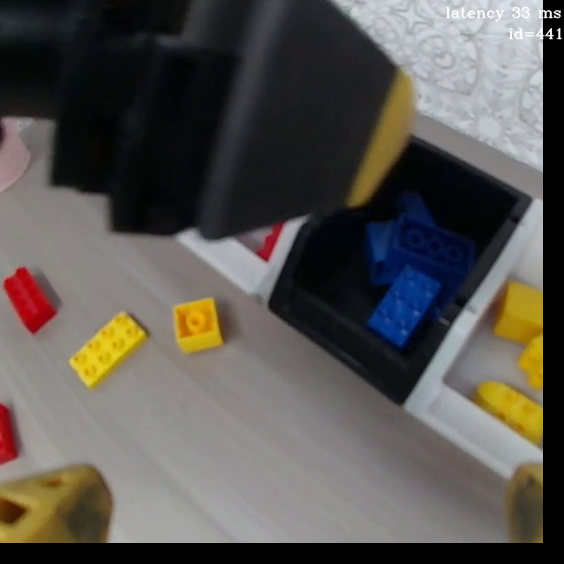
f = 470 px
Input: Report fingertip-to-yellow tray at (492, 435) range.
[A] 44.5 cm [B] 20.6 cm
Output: B
